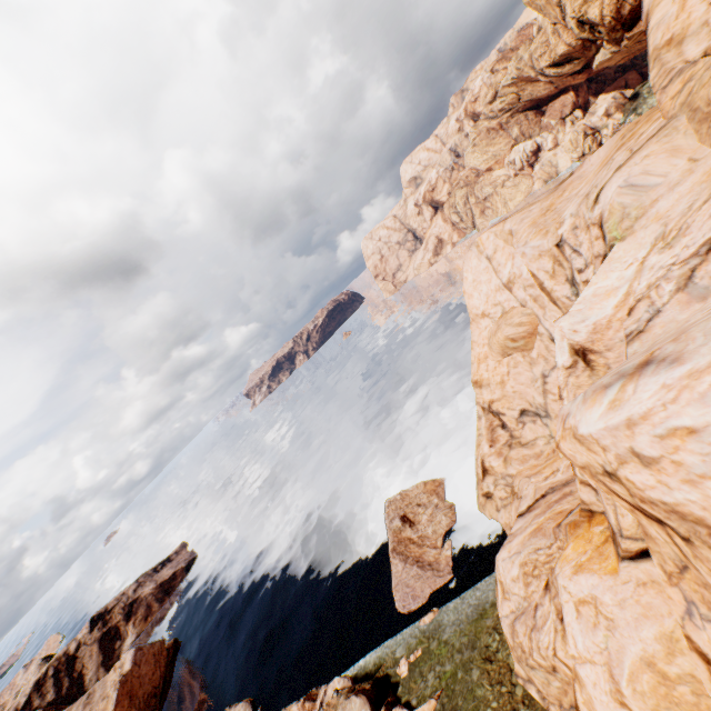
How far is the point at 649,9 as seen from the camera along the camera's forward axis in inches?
685

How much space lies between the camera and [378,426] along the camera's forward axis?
219ft

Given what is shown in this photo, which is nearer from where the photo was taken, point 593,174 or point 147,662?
point 593,174

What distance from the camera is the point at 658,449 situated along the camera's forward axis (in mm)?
6469

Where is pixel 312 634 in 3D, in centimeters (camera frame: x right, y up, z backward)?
(-464, -3028, -3853)

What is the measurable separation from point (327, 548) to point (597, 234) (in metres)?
48.1

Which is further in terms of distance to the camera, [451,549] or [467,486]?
[467,486]

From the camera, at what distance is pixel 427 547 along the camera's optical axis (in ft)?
116

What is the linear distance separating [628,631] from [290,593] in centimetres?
4483

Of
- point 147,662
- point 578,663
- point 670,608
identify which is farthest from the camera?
point 147,662

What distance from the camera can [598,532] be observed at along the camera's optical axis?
52.2 ft

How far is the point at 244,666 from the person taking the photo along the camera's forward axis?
42906mm

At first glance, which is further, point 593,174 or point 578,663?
point 593,174

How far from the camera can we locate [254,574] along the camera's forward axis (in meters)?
58.4

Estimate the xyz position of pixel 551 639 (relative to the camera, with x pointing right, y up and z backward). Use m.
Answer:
(8.79, -12.73, -15.94)

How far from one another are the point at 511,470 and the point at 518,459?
1.17 m

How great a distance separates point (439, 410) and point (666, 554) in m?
46.4

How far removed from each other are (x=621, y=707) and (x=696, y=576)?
29.0ft

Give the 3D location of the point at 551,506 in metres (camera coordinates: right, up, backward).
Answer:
(12.40, -9.52, -22.48)

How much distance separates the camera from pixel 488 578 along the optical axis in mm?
28797

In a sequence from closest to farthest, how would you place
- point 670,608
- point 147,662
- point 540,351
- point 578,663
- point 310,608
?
point 670,608 → point 578,663 → point 540,351 → point 310,608 → point 147,662

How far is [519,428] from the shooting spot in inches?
1314

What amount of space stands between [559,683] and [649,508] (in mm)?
15543
